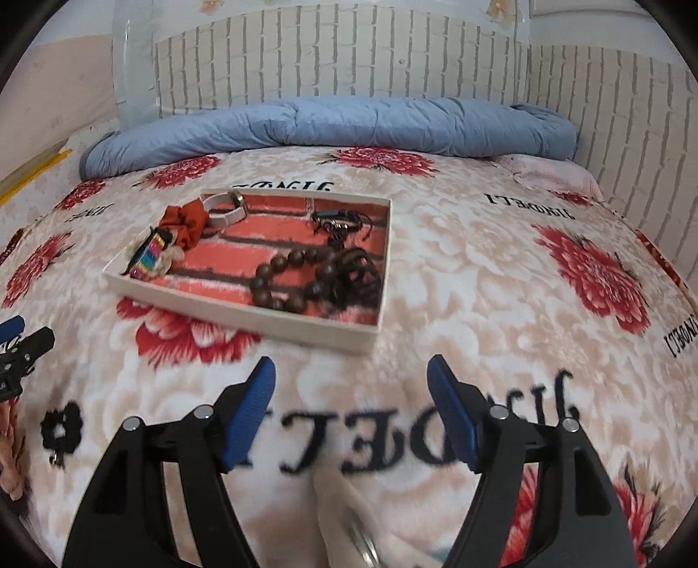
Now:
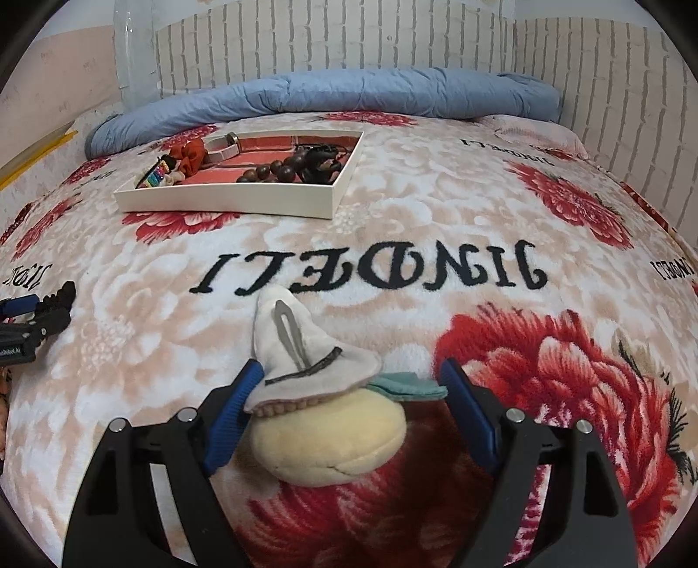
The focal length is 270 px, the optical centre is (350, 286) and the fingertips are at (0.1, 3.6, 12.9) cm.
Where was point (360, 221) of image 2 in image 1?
[406, 365]
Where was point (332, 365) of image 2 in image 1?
out of view
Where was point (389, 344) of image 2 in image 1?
[443, 528]
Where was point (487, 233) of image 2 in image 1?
[531, 368]
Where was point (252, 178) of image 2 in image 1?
[269, 278]
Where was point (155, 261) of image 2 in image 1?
[169, 399]
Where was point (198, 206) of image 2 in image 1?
[206, 317]
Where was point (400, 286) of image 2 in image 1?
[452, 461]
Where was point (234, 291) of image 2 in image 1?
[279, 467]
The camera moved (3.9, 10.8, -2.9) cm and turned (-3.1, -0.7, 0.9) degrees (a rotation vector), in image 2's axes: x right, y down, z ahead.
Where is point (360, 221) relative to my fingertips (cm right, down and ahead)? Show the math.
In image 1: (406, 365)
Lens distortion: small
Without the rotation = (406, 365) rotated by (3.1, 0.7, -0.9) degrees = (410, 349)
Shift in y = 349 − 221 = 128 px
Pixels from centre = 349 − 286 = 63 px
Depth = (focal length × move down − pixels from centre × move ahead) / shift = (270 × 10.8 − 63 × (-2.9)) / 128 = (2916 − (-182.7)) / 128 = 3098.7 / 128 = 24.2 cm
Right of the camera ≈ 1.0 cm
Down from the camera ≈ -6.0 cm
From the fingertips = (right, down, depth) − fingertips = (1.0, -6.0, 24.2) − (0.1, 3.6, 12.9) = (0.9, -9.6, 11.3) cm
Is that point where the fingertips would close? no
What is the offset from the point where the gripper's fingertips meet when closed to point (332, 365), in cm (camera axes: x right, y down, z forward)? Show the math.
In image 1: out of view, so can't triangulate
Estimated depth ≈ 9.7 cm
Right of the camera = (x − centre x) × depth / focal length = (332 − 350) × 9.7 / 270 = -0.6 cm
Down from the camera = (y − centre y) × depth / focal length = (365 − 286) × 9.7 / 270 = 2.8 cm
From the fingertips = (right, down, depth) − fingertips = (-0.6, 2.8, 9.7) − (0.1, 3.6, 12.9) = (-0.7, -0.8, -3.2) cm
Is that point where the fingertips would close? maybe
